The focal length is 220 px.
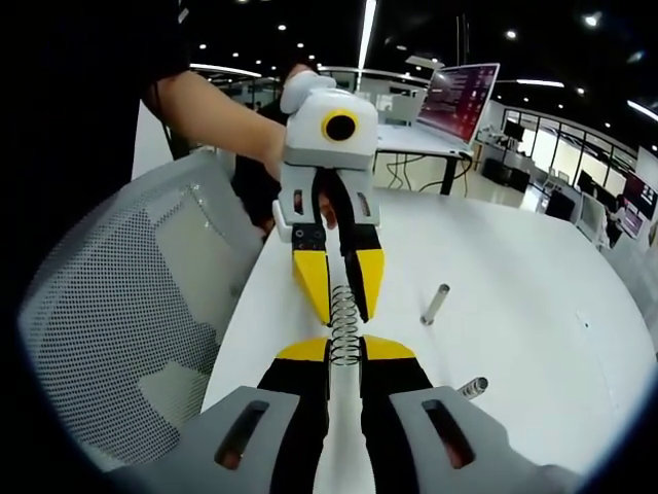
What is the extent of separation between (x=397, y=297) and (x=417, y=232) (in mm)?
179

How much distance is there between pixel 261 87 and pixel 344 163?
19.212 feet

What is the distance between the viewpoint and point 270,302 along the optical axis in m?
0.244

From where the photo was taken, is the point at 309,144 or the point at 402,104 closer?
the point at 309,144

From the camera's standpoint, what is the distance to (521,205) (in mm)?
2974

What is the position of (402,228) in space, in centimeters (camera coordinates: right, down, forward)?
(12.1, -2.4, 39.9)

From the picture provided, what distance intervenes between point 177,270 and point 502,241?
57.8 centimetres

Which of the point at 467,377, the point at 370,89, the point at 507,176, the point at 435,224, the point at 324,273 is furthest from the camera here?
the point at 370,89

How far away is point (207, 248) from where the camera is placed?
23.0 cm

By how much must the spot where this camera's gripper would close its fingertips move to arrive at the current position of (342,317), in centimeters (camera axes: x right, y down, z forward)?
(-0.1, -1.4, 0.6)

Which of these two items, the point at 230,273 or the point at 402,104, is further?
the point at 402,104

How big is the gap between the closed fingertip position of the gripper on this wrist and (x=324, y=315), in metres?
0.021

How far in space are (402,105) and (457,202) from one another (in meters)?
5.300

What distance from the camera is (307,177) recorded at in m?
0.173

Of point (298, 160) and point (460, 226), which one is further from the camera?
point (460, 226)

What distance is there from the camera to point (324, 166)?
0.177m

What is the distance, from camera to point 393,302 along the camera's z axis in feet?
0.837

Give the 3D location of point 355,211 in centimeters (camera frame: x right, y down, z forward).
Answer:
(1.3, -2.3, 16.7)

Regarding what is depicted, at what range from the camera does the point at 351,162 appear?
0.175m

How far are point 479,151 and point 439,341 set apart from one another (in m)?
5.141

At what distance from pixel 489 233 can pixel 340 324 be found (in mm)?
455

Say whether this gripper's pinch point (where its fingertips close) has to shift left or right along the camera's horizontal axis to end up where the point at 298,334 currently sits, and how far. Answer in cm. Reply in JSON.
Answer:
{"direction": "left", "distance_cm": 4.5}

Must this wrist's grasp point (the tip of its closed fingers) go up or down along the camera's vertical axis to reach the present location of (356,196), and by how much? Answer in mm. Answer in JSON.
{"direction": "up", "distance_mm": 99}

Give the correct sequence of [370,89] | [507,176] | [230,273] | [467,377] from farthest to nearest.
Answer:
[370,89]
[507,176]
[230,273]
[467,377]

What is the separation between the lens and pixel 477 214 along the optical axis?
0.489m

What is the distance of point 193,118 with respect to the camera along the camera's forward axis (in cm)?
21.7

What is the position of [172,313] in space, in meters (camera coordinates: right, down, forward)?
(-0.167, 0.072, 0.164)
